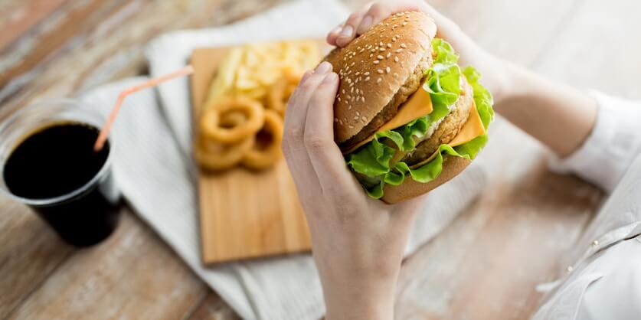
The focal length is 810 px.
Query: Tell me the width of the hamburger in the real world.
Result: 103 mm
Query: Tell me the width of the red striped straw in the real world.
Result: 5 mm
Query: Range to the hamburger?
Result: 520 mm
